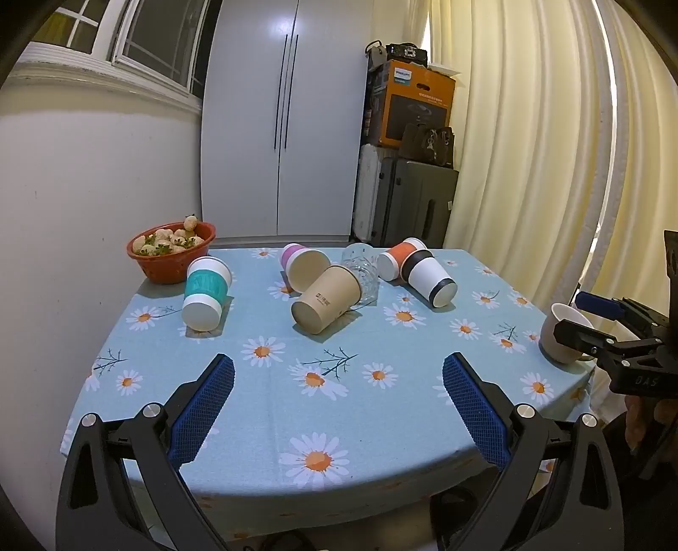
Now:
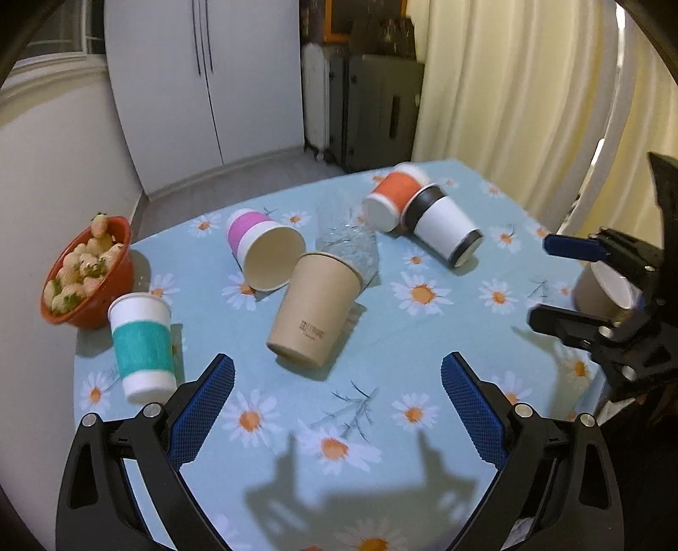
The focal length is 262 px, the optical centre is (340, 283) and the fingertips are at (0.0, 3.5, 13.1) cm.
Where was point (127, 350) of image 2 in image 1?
[201, 281]
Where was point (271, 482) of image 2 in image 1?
[261, 390]
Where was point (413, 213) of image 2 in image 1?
[407, 266]
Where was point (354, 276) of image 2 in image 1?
[358, 287]
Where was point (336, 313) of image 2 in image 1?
[341, 299]
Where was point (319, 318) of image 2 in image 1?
[329, 296]
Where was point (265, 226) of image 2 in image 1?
[307, 249]
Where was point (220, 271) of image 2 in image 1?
[270, 278]
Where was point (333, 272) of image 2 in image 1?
[345, 277]
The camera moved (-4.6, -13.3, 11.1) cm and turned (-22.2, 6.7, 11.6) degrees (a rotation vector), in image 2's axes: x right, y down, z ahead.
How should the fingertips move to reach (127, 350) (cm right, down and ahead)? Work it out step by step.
Match in image 1: (201, 281)
Lens distortion: too large to triangulate
Estimated depth ≈ 16.7 cm
Right of the camera ≈ -18.5 cm
Down from the camera ≈ 5.8 cm
From the fingertips = (right, down, depth) − fingertips = (-18.5, 5.8, 16.7) − (0.0, 3.5, 13.1) = (-18.5, 2.3, 3.6) cm
Would the fingertips close on that exact spot? no
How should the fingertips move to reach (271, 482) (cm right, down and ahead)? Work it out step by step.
Match in image 1: (261, 390)
Lens distortion: too large to triangulate
Estimated depth ≈ 16.3 cm
Right of the camera ≈ -5.6 cm
Down from the camera ≈ 16.3 cm
From the fingertips = (right, down, depth) − fingertips = (-5.6, 16.3, 16.3) − (0.0, 3.5, 13.1) = (-5.6, 12.8, 3.2) cm
Would the fingertips close on that exact spot? no
